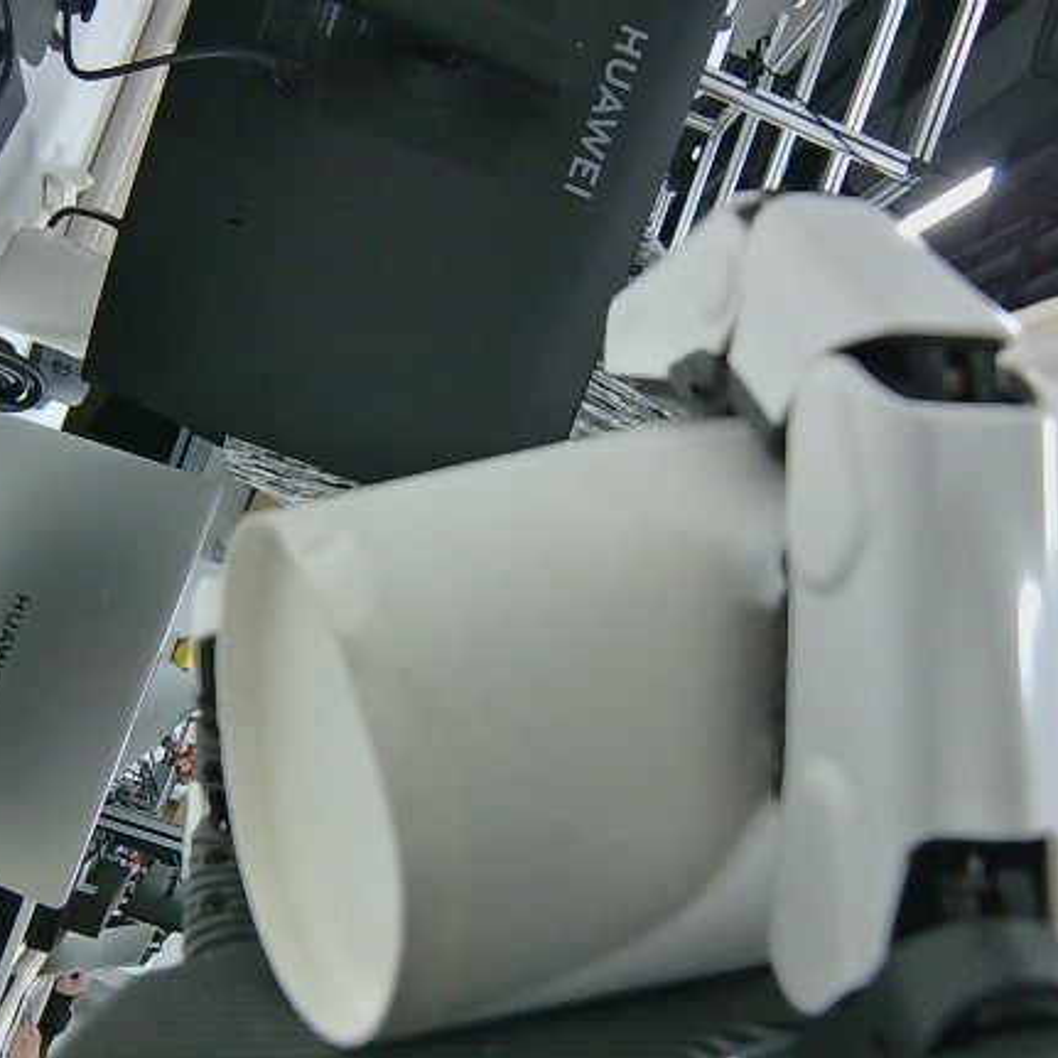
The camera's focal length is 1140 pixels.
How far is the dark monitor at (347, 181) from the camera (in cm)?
71.3
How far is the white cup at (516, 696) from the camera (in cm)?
10.5
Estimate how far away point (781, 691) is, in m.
0.104
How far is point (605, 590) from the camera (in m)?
0.100
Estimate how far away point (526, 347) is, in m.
0.717
